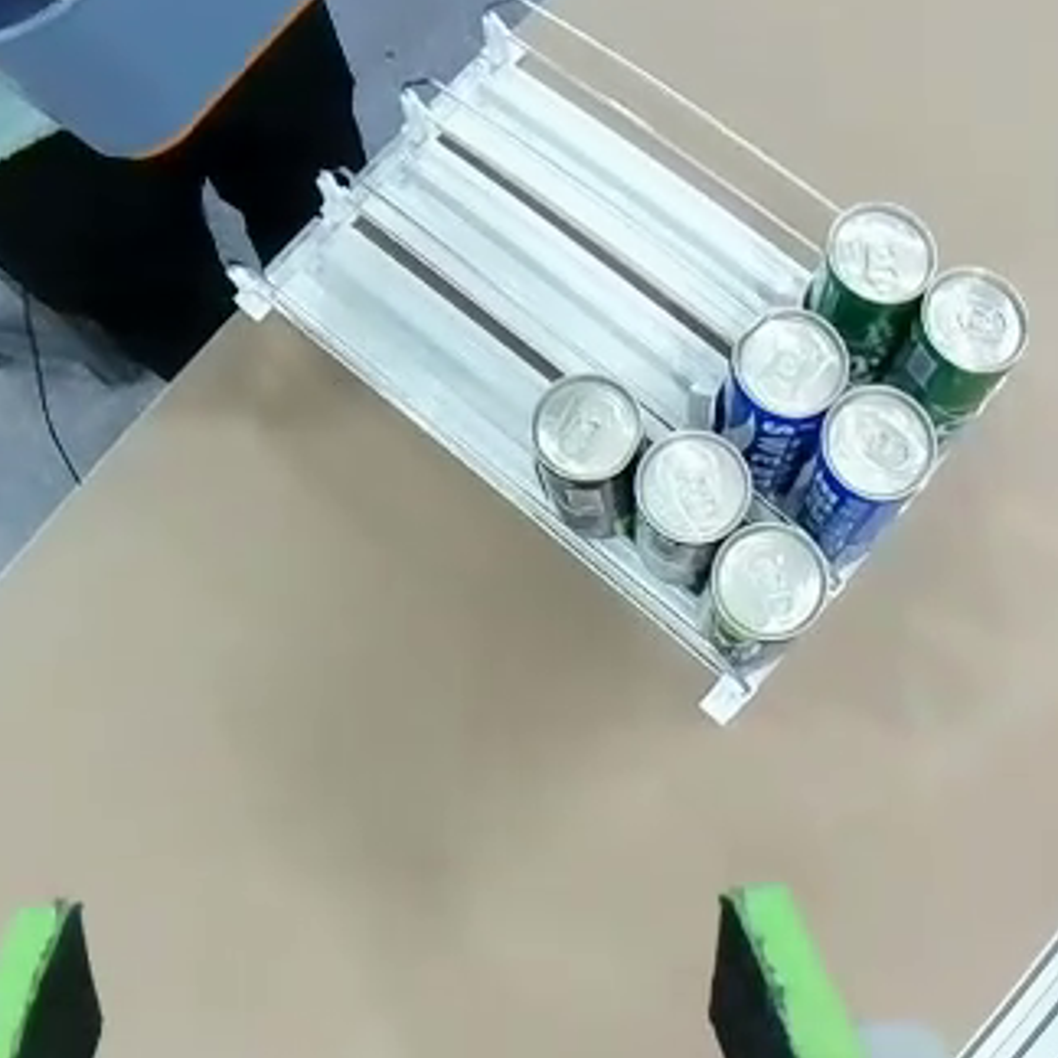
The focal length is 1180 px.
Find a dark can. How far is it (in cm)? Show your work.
Position in the image: (586, 429)
Edges: (537, 457), (638, 457)
Size in pixels = 638 − 537 = 101 px
Actual size ≈ 4.6 cm
Distance = focal length × actual size / size in pixels = 1180 × 4.6 / 101 = 53.7 cm
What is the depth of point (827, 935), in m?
0.572
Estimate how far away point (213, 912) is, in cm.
62.9
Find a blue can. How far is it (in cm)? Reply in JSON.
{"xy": [876, 452], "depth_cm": 48.1}
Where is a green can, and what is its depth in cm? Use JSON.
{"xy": [876, 272], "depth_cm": 49.8}
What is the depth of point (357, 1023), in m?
0.602
